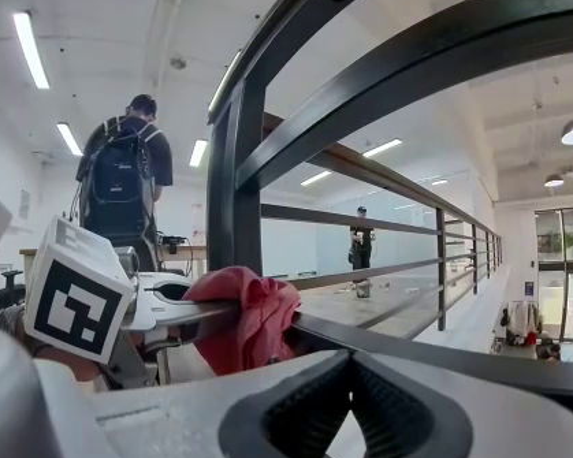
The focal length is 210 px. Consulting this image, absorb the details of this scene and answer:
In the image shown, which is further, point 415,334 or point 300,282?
point 415,334

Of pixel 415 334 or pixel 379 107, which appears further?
pixel 415 334

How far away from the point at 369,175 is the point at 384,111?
2.006 feet

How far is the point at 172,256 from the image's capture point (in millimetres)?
1258

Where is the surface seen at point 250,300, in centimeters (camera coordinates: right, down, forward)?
(-3.8, 7.1, 21.0)

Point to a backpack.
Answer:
[125, 189]

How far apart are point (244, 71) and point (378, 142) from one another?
4047 millimetres

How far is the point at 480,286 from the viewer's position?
1851 millimetres

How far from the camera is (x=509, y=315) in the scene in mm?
3295

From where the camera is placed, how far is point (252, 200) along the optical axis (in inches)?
11.29

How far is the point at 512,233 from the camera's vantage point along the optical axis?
368.0 centimetres

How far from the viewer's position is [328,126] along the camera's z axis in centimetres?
14.6

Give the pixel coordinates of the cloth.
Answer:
(263,326)

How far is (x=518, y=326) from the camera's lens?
2977 mm

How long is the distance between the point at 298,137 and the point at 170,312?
182 mm

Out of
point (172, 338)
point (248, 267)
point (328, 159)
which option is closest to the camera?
point (172, 338)

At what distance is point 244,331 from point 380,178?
701 mm

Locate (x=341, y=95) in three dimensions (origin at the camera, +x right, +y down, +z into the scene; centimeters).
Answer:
(3.1, -9.0, 12.4)

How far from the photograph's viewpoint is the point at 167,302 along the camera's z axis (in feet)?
0.602
